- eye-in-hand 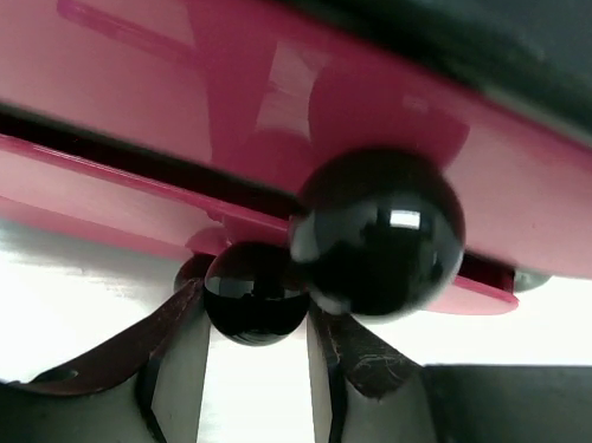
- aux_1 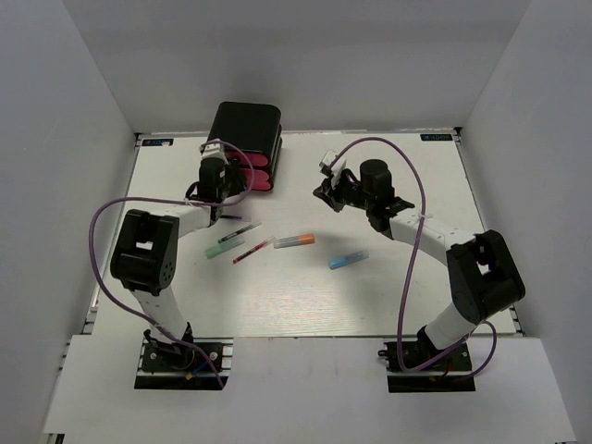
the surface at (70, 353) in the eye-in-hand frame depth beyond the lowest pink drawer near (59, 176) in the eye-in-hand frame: 0.086 metres.
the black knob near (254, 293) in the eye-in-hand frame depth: 0.123 metres.
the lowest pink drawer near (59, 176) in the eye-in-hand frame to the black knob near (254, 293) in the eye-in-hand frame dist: 0.056 metres.
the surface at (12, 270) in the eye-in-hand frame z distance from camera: 0.188 metres.
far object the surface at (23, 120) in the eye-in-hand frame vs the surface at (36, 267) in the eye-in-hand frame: The surface at (36, 267) in the eye-in-hand frame.
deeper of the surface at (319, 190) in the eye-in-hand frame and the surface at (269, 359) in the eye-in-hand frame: The surface at (269, 359) in the eye-in-hand frame.
